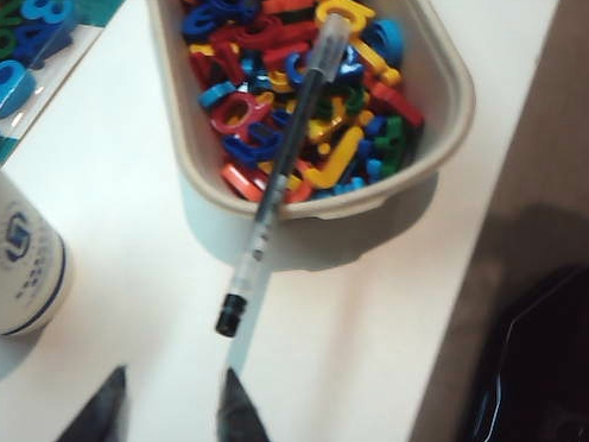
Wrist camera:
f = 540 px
The in-plane displacement between the gripper axis and the tray at <454, 83> amounts to 9 centimetres to the right and 1 centimetre up.
I need to move sideways to line up with the pen at <284, 166>, and the move is 3 centimetres to the right.
Along the gripper's pointing direction, the pen at <284, 166> lies ahead of the fingertips by 10 centimetres.
The forward offset of the tray at <454, 83> from the gripper's fingertips along the gripper's axis is 13 centimetres.
